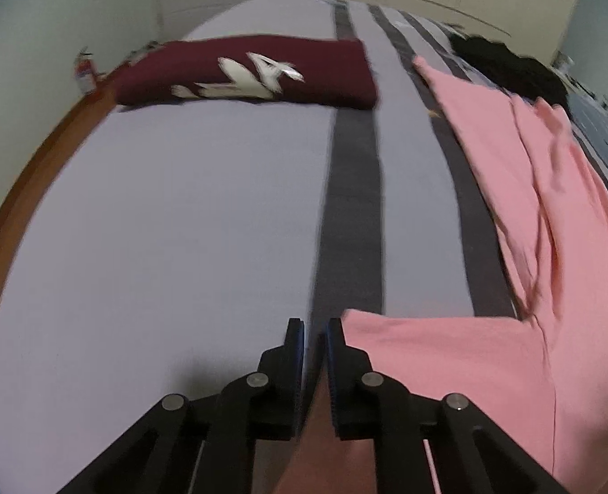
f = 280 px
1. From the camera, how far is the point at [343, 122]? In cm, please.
26.4 cm.
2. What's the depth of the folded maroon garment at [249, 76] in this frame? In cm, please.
25.6 cm.
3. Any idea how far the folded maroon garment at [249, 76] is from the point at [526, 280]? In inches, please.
13.0 in.
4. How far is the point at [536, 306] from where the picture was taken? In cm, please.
15.4 cm.
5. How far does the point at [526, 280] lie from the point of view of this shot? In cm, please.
17.0 cm.
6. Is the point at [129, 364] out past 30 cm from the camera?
No.
